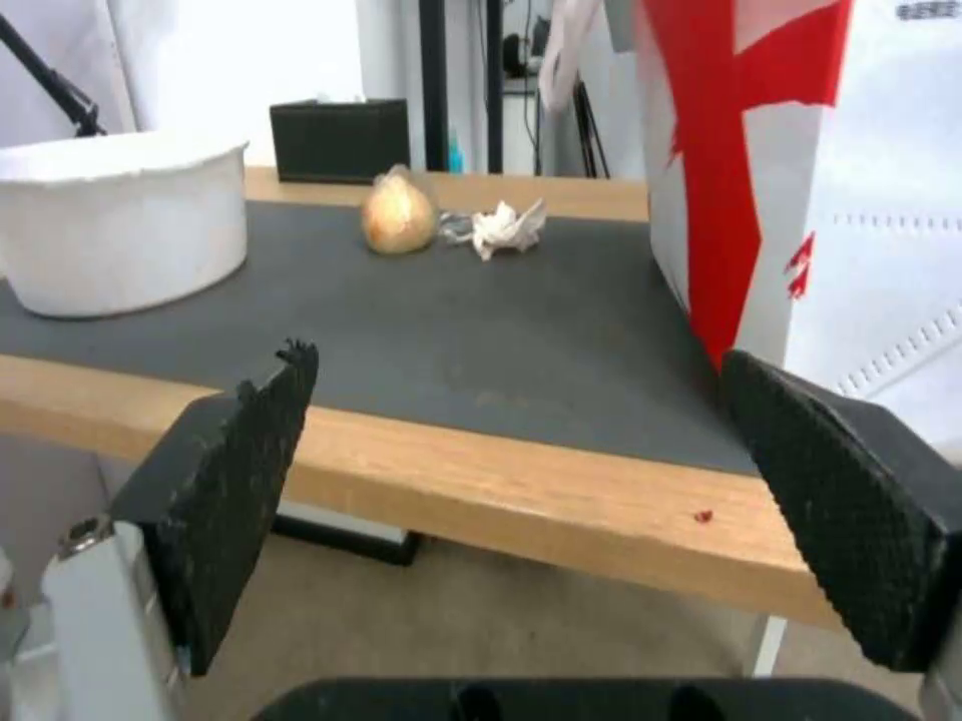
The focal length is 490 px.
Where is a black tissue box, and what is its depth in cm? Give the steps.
Pixel: (326, 141)
Endpoints: (273, 144), (408, 141)
Size in pixels = √((408 - 273)² + (144 - 141)²) = 135 px
Real size ≈ 22.9 cm
Depth = focal length · real size / size in pixels = 490 · 22.9 / 135 = 83.1 cm
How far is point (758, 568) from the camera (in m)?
0.23
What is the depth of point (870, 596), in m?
0.08
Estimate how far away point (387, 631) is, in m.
1.12
